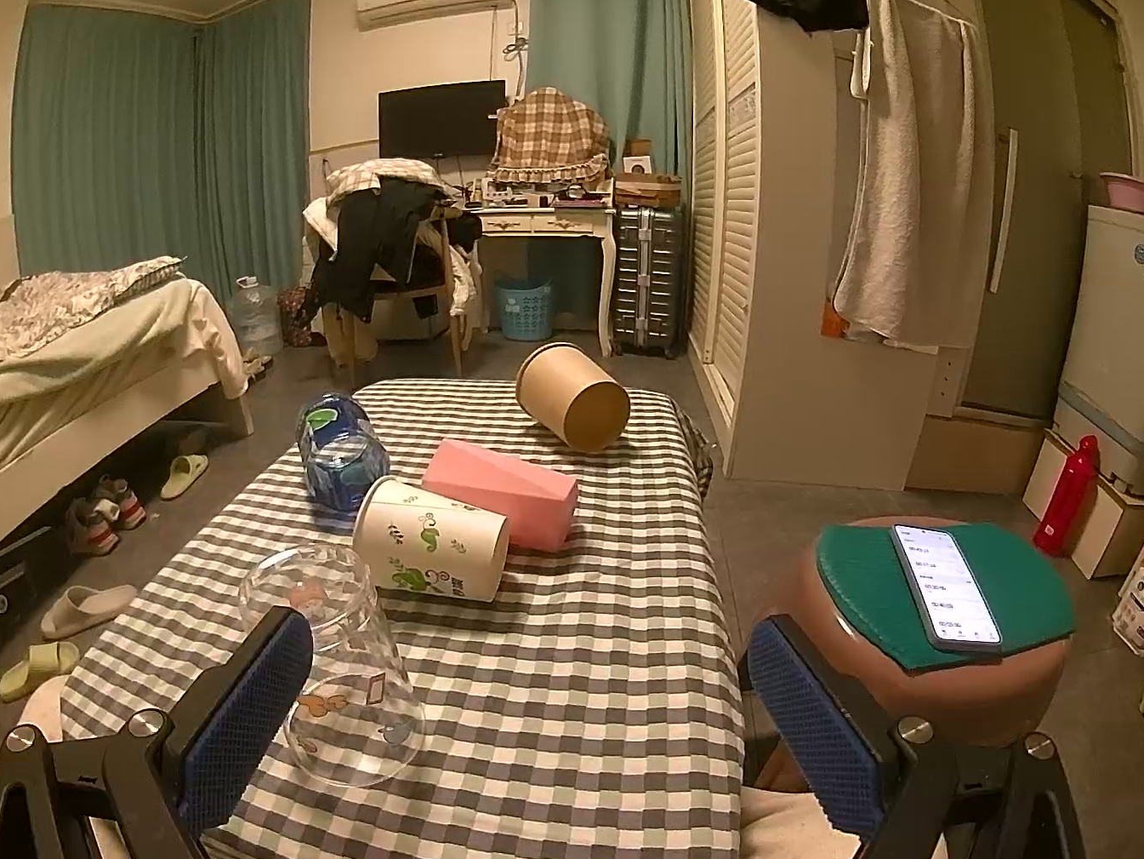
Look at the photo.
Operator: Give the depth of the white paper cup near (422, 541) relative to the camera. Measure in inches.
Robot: 11.5 in.
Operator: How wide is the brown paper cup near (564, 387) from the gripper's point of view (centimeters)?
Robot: It measures about 7.4 cm.
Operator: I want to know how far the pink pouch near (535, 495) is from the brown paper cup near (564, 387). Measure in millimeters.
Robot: Roughly 164 mm.
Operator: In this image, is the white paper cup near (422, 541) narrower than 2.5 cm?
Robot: No.
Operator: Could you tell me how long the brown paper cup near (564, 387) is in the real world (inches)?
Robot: 4.6 in, roughly.
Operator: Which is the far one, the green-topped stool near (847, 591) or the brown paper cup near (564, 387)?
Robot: The brown paper cup is more distant.
